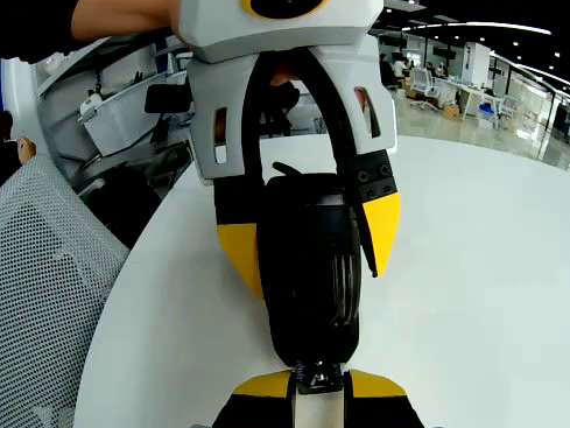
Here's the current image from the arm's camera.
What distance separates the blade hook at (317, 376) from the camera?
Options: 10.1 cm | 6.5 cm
10.1 cm
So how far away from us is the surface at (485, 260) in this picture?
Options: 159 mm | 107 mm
159 mm
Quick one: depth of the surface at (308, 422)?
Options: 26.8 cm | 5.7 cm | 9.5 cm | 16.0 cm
9.5 cm
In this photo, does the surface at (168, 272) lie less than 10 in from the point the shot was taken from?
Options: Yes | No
Yes
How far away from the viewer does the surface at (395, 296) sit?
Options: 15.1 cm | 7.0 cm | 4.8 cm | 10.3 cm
15.1 cm
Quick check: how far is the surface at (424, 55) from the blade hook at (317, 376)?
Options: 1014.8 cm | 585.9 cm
585.9 cm
